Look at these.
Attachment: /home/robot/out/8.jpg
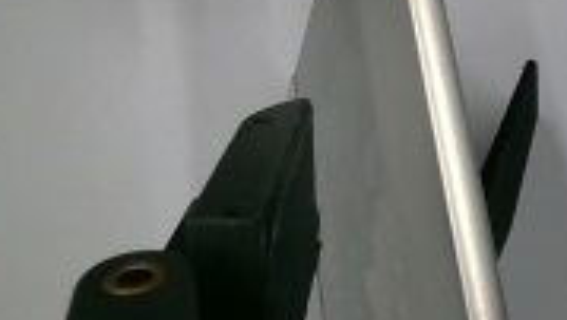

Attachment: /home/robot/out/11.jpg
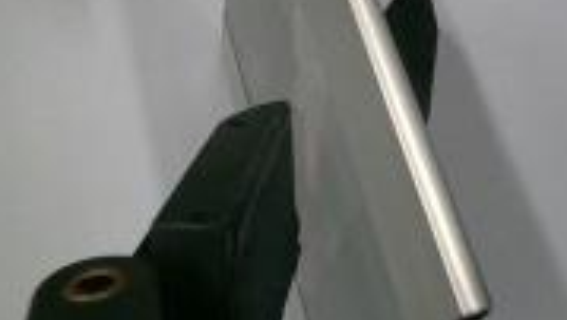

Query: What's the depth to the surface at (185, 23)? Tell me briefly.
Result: Approximately 32.1cm.
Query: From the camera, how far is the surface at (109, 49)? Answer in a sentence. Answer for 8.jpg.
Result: The camera is 28.9cm from the surface at (109, 49).
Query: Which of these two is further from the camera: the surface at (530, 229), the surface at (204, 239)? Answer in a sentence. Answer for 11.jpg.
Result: The surface at (530, 229) is deeper.
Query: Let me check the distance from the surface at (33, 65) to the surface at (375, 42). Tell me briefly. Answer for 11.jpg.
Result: Somewhere around 23.1cm.
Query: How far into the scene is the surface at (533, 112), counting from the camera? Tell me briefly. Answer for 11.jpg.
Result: Roughly 28.2cm.
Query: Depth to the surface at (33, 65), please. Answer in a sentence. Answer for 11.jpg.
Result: The camera is 32.3cm from the surface at (33, 65).
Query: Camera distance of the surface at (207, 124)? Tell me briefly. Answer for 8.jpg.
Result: Approximately 27.4cm.
